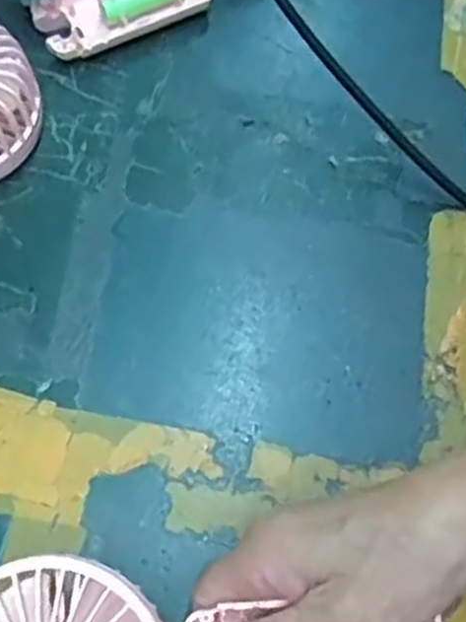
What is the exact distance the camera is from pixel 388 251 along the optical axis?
1.256ft

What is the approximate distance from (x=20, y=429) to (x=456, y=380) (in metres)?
0.198

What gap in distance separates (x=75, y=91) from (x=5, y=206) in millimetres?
79

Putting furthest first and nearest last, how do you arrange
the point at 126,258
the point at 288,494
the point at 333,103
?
1. the point at 333,103
2. the point at 126,258
3. the point at 288,494

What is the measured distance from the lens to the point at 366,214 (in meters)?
0.391

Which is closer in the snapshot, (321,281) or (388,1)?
(321,281)

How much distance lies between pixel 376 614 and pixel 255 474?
0.097 metres

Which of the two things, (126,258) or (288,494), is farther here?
(126,258)

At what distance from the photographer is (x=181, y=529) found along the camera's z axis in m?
0.322

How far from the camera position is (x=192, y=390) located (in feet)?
1.146

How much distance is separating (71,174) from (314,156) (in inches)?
4.97

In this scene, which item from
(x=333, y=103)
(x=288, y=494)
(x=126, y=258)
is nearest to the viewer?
(x=288, y=494)

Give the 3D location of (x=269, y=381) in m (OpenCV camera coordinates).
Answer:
(0.017, 0.033, 0.351)

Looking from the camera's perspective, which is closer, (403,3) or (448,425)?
(448,425)

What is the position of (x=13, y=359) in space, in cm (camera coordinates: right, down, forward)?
(-10.1, 2.2, 34.9)

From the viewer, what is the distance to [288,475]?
0.334 m

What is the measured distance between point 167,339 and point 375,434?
104mm

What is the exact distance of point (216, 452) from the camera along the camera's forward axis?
0.337m

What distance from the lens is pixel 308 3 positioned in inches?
17.48

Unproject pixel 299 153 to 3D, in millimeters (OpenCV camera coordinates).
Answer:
(34, -82, 403)

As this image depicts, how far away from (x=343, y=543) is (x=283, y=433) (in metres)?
0.090

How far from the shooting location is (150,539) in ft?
1.047

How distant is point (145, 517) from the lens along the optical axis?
0.323 metres
